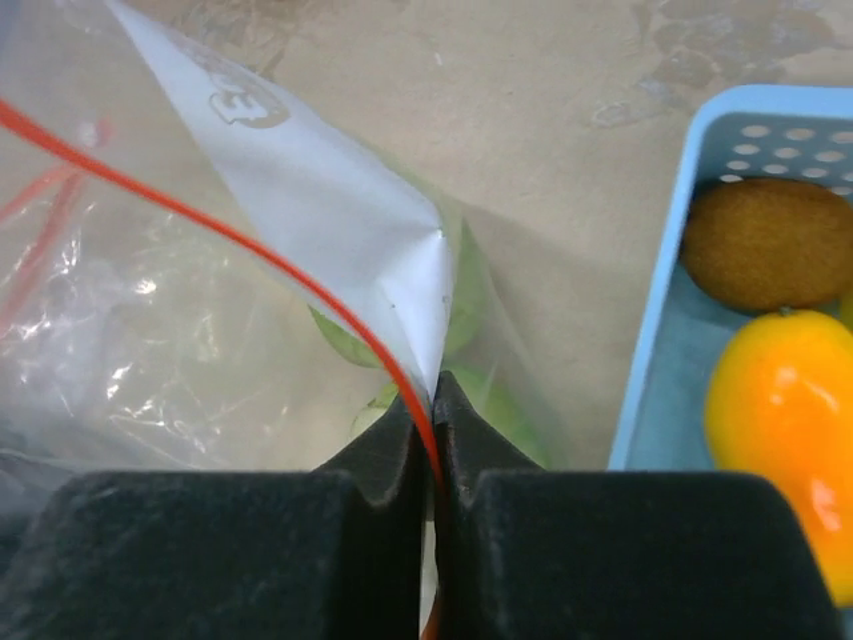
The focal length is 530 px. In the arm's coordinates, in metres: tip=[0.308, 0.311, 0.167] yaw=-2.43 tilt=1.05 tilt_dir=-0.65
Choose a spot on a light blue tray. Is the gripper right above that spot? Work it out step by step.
Light blue tray: at (756, 130)
Going straight down, the gripper lands at: (532, 386)
Offset right in the image ≈ 0.104 m
Offset up in the image ≈ 0.096 m
Image right, in the arm's axes = (cos(yaw), sin(yaw)) = (cos(-2.43), sin(-2.43)) = (-0.757, -0.653)
Image up, in the arm's axes = (-sin(yaw), cos(yaw)) = (0.653, -0.757)
Move = offset right × image right + offset up × image up = 0.104 × (-0.757, -0.653) + 0.096 × (0.653, -0.757) = (-0.016, -0.141) m
Target = tip + move = (0.308, 0.311) + (-0.016, -0.141) = (0.292, 0.170) m
Length of the move = √((-0.016)² + (-0.141)²) = 0.142 m
Lined up (within 0.02 m)? 0.142 ≥ 0.02, so no
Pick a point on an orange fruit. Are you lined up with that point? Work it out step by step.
Orange fruit: at (780, 392)
Going straight down, the gripper lands at: (532, 386)
Offset right in the image ≈ 0.109 m
Offset up in the image ≈ -0.004 m
Image right, in the arm's axes = (cos(yaw), sin(yaw)) = (cos(-2.43), sin(-2.43)) = (-0.757, -0.653)
Image up, in the arm's axes = (-sin(yaw), cos(yaw)) = (0.653, -0.757)
Move = offset right × image right + offset up × image up = 0.109 × (-0.757, -0.653) + (-0.004) × (0.653, -0.757) = (-0.085, -0.068) m
Target = tip + move = (0.308, 0.311) + (-0.085, -0.068) = (0.223, 0.243) m
Length of the move = √((-0.085)² + (-0.068)²) = 0.109 m
Lined up (within 0.02 m)? 0.109 ≥ 0.02, so no
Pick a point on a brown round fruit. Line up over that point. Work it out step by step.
Brown round fruit: at (768, 240)
Going straight down, the gripper lands at: (532, 386)
Offset right in the image ≈ 0.109 m
Offset up in the image ≈ 0.058 m
Image right, in the arm's axes = (cos(yaw), sin(yaw)) = (cos(-2.43), sin(-2.43)) = (-0.757, -0.653)
Image up, in the arm's axes = (-sin(yaw), cos(yaw)) = (0.653, -0.757)
Move = offset right × image right + offset up × image up = 0.109 × (-0.757, -0.653) + 0.058 × (0.653, -0.757) = (-0.045, -0.115) m
Target = tip + move = (0.308, 0.311) + (-0.045, -0.115) = (0.263, 0.196) m
Length of the move = √((-0.045)² + (-0.115)²) = 0.123 m
Lined up to begin with (within 0.02 m)? 0.123 ≥ 0.02, so no
